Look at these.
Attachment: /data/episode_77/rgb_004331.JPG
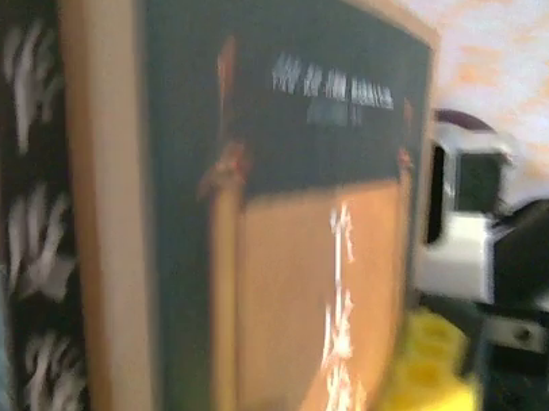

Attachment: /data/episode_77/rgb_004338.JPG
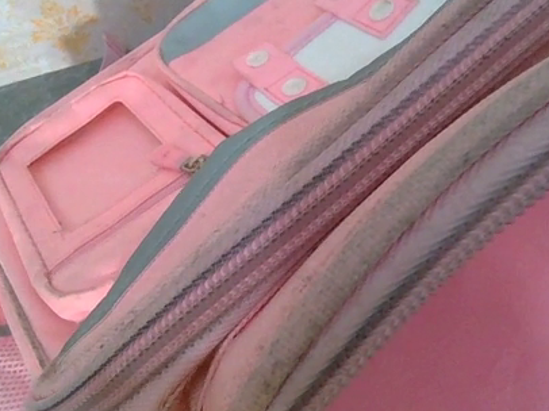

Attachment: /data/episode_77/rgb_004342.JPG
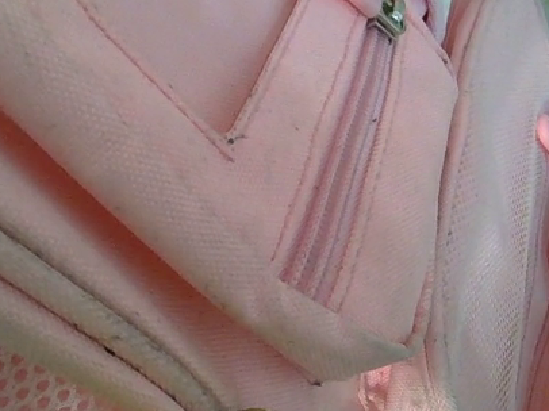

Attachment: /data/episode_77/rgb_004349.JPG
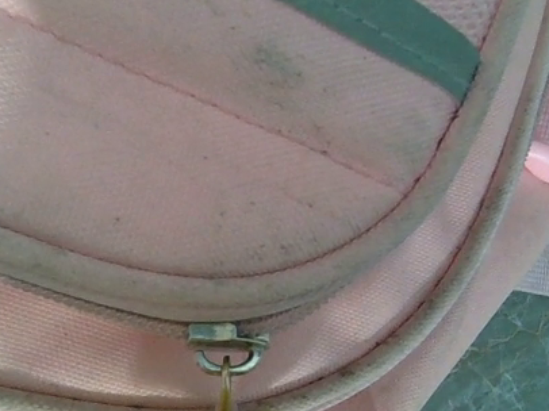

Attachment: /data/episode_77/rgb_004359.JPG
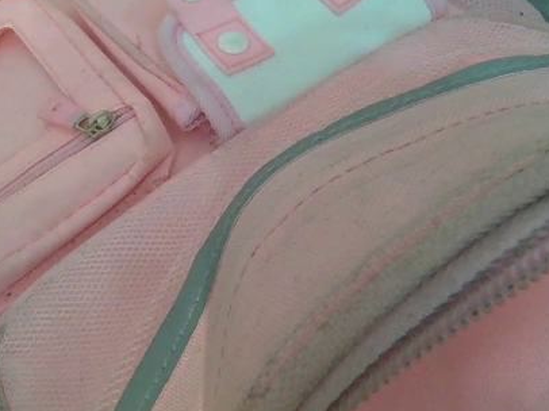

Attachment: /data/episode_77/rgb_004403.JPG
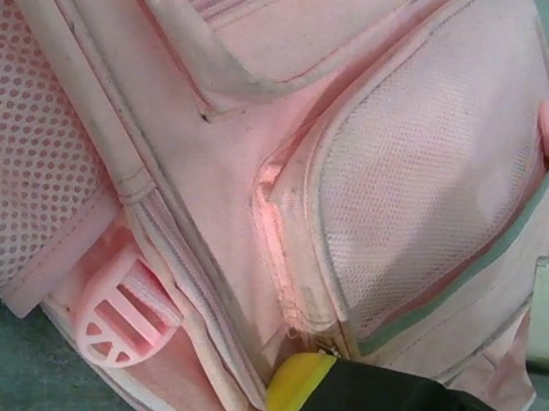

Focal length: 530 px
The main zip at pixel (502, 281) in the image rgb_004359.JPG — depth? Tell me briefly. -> Approximately 65 mm.
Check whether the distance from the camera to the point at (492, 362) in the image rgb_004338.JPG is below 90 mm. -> No.
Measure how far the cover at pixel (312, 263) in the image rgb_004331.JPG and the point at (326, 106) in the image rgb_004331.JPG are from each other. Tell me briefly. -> Approximately 28 mm.
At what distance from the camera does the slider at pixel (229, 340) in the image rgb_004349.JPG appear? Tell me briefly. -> Around 90 mm.
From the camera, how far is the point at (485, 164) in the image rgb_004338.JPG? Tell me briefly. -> Estimated at 73 mm.
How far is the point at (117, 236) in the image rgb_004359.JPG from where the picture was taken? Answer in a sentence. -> The point at (117, 236) in the image rgb_004359.JPG sits about 187 mm away.
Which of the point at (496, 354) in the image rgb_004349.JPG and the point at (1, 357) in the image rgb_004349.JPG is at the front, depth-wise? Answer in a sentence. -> That would be the point at (1, 357) in the image rgb_004349.JPG.
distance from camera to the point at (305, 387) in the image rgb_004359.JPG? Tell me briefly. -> 64 mm or so.
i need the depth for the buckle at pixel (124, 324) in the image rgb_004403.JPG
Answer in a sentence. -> The buckle at pixel (124, 324) in the image rgb_004403.JPG sits about 165 mm away.
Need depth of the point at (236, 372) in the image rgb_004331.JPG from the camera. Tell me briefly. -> Looks like 72 mm.
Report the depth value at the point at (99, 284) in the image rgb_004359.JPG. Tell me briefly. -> Around 177 mm.
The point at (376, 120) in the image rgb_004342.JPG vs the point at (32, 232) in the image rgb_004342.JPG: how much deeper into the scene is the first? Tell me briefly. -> Just about 61 mm.
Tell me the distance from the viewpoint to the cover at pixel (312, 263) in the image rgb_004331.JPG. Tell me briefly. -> Estimated at 96 mm.
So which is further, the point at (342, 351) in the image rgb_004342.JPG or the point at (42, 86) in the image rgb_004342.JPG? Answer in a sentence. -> It's the point at (342, 351) in the image rgb_004342.JPG.
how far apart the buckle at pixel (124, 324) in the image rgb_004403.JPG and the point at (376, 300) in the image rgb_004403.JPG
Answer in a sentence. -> That's roughly 99 mm.
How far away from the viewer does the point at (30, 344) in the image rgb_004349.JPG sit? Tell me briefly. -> 92 mm or so.
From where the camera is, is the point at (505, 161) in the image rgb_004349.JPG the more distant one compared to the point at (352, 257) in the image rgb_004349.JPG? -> Yes.
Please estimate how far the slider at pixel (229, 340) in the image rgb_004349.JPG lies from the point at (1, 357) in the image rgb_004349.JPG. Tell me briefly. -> Approximately 43 mm.
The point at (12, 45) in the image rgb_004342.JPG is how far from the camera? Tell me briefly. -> 66 mm, roughly.
